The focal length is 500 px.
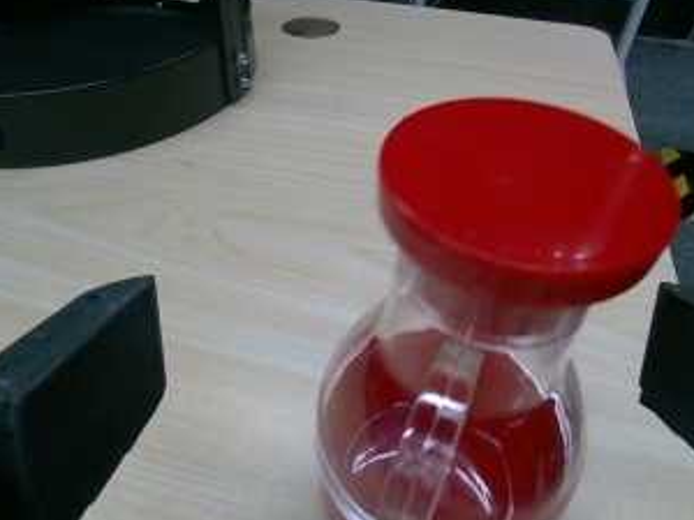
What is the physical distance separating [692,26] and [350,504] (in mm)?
2521

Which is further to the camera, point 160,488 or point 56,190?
point 56,190

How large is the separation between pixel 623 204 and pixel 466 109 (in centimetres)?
3.0

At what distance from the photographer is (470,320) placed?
7.1cm

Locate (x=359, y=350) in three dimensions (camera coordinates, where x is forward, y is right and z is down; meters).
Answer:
(0.111, 0.003, 0.020)

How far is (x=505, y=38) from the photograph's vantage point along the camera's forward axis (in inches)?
16.52

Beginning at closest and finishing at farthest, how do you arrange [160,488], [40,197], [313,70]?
1. [160,488]
2. [40,197]
3. [313,70]

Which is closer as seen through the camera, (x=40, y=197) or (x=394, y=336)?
(x=394, y=336)

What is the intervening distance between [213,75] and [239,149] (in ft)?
0.178

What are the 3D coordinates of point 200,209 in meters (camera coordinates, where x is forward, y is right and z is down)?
(0.251, -0.073, -0.025)

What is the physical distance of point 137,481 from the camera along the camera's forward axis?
155mm

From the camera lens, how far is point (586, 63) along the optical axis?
384mm

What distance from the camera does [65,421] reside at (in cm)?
6.2

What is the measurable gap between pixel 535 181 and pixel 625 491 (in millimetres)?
132

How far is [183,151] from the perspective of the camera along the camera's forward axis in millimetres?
288

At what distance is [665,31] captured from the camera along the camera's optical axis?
6.584 ft

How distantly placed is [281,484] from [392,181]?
119 mm

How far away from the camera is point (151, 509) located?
5.89 inches

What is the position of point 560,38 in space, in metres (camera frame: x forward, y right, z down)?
(0.422, 0.182, -0.189)

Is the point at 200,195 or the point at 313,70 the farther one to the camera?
the point at 313,70

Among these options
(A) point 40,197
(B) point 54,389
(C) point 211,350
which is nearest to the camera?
(B) point 54,389

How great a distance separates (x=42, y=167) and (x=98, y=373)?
25.4 cm

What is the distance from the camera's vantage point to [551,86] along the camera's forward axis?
0.355 m
